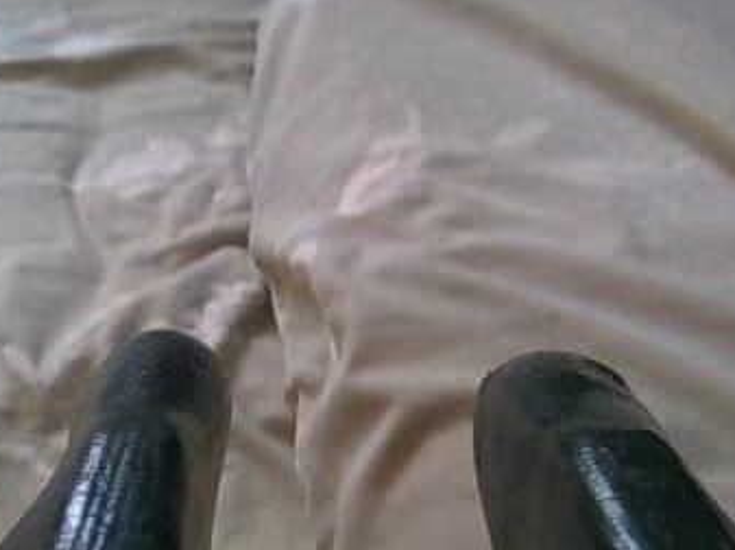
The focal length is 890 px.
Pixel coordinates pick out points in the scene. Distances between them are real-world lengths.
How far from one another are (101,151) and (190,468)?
0.53 m

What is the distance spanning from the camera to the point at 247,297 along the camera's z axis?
1.503 feet

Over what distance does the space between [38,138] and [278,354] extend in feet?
0.85

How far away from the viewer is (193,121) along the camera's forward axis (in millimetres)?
598

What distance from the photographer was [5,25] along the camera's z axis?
0.68 metres

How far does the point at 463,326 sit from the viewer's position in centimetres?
31.2

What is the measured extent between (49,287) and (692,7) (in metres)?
0.36

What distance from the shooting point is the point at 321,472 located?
31.4 cm

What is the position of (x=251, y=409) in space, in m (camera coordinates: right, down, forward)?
(-0.055, 0.063, 0.406)

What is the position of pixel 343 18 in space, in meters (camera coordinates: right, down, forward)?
(-0.014, -0.140, 0.496)

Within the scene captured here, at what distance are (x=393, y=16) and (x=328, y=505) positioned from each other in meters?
0.28

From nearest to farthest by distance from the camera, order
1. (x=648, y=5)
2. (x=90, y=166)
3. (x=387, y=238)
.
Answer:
(x=387, y=238) → (x=648, y=5) → (x=90, y=166)

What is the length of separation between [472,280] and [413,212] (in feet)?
0.16

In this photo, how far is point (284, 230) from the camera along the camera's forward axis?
39.5cm

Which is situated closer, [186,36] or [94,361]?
[94,361]

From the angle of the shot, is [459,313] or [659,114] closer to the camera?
[459,313]

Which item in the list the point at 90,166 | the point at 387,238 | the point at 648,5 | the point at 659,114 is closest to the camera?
the point at 387,238

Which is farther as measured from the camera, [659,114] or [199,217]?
[199,217]

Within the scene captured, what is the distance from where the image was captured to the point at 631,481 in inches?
2.85

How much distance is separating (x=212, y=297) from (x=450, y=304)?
177 mm

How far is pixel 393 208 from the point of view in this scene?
1.197ft

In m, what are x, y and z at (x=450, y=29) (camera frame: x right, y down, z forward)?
(0.042, -0.126, 0.470)

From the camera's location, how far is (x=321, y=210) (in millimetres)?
380
